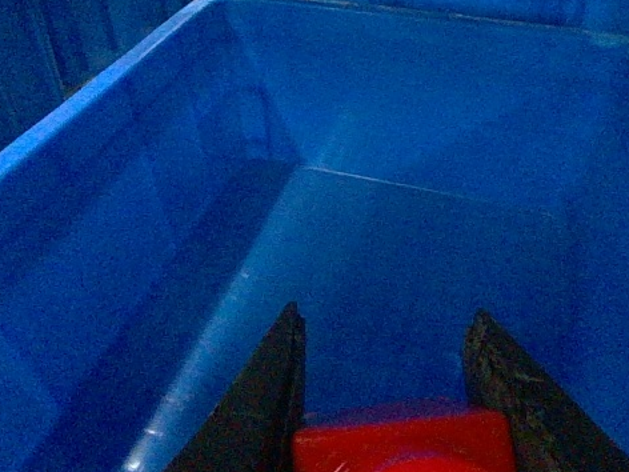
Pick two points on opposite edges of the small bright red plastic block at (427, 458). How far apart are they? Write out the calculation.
True size ≈ 3.1 cm
Opposite edges: (293, 458), (513, 458)
Size in pixels = 513 − 293 = 220 px
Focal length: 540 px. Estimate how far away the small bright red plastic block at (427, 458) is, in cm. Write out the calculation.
Depth = focal length × true size / size in pixels = 540 × 3.1 / 220 = 7.6 cm
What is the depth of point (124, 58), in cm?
34.0
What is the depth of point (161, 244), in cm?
40.5
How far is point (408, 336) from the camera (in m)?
0.376
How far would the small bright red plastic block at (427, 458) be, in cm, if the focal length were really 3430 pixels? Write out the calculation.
Depth = focal length × true size / size in pixels = 3430 × 3.1 / 220 = 48.3 cm
